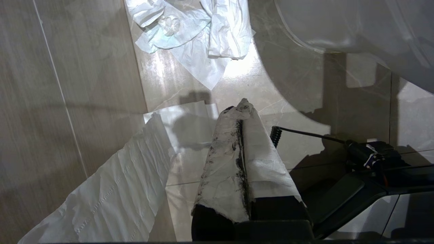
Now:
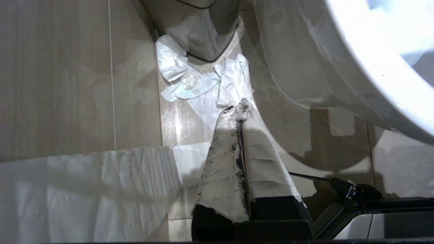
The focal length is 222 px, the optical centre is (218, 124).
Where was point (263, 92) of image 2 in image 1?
[267, 33]
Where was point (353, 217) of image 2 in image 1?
[376, 198]
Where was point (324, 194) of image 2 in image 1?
[333, 152]
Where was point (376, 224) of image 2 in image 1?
[400, 205]
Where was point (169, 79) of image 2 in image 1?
[142, 24]
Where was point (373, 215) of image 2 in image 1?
[399, 196]
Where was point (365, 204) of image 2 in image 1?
[386, 177]
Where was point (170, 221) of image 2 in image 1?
[167, 187]
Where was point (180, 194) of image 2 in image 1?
[175, 159]
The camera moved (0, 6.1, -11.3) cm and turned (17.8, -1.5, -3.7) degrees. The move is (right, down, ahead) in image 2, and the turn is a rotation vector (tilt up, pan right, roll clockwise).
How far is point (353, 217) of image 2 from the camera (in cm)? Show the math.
In image 1: (376, 198)
Lens distortion: small
With the camera's turn undone = (376, 198) rotated by (-17.8, 1.5, 3.7) degrees = (407, 303)
Parallax in y = 303 − 217 = 86 px
Pixels from centre = 303 − 124 = 179 px
Depth = (focal length × move down − pixels from centre × move ahead) ÷ parallax = (222 × 6.1 − 179 × (-11.3)) ÷ 86 = (1354.2 − (-2022.7)) ÷ 86 = 3376.9 ÷ 86 = 39.3 cm
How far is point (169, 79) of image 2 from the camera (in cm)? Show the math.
In image 1: (142, 24)
Lens distortion: small
With the camera's turn undone = (142, 24) rotated by (-17.8, 1.5, 3.7) degrees = (158, 95)
Parallax in y = 95 − 79 = 16 px
Pixels from centre = 95 − 124 = -29 px
Depth = (focal length × move down − pixels from centre × move ahead) ÷ parallax = (222 × 6.1 − (-29) × (-11.3)) ÷ 16 = (1354.2 − 327.7) ÷ 16 = 1026.5 ÷ 16 = 64.2 cm
